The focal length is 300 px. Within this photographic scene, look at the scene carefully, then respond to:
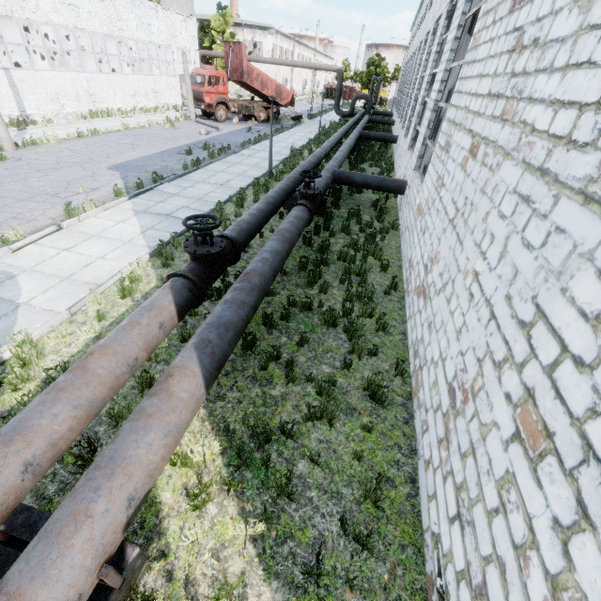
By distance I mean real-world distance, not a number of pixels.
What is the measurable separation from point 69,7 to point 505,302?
3149 centimetres

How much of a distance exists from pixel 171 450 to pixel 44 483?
194 centimetres

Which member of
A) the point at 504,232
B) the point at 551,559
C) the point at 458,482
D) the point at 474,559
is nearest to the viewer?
the point at 551,559

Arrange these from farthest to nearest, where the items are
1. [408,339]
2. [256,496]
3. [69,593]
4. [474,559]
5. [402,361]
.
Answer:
1. [408,339]
2. [402,361]
3. [256,496]
4. [474,559]
5. [69,593]

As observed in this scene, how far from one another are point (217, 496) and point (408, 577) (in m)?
2.26

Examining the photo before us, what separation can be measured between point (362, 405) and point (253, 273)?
9.44 feet

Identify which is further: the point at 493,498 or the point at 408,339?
the point at 408,339

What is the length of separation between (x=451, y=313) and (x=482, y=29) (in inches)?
234

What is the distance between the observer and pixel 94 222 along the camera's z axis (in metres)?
9.09

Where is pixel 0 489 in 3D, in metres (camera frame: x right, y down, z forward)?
(-2.50, 1.58, 2.50)

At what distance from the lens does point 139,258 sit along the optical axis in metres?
7.18

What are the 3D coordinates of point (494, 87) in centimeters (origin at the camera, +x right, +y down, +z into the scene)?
(290, -318, 449)

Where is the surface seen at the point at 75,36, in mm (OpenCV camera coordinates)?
(-15717, -18473, 21000)

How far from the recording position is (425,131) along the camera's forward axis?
1021cm

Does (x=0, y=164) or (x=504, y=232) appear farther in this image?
(x=0, y=164)

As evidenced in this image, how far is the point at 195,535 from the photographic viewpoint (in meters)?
3.26

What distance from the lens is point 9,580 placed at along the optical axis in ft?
6.61

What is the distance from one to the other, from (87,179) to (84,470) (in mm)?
12228

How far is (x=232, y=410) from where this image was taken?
4.56 meters

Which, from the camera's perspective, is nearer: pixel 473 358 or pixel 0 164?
pixel 473 358

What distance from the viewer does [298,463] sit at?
4039 mm

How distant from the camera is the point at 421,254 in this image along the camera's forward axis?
6.80 meters

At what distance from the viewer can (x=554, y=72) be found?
293 centimetres
